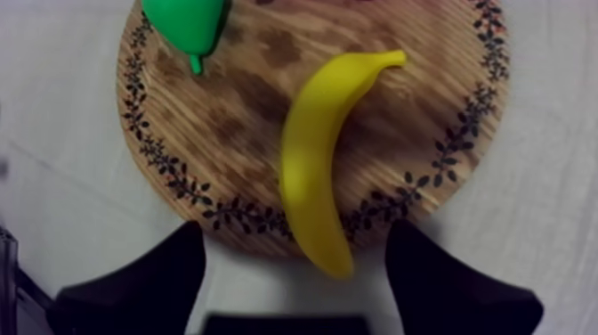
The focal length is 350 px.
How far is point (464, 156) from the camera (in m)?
0.205
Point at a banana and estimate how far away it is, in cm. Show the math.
Pixel: (339, 84)
Edge pixels: (305, 254), (354, 54)
Size in pixels = √((354 - 305)² + (254 - 54)²) = 206 px
Actual size ≈ 12.6 cm
Depth = focal length × actual size / size in pixels = 350 × 12.6 / 206 = 21.4 cm
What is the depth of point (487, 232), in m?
0.212
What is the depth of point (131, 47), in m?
0.252
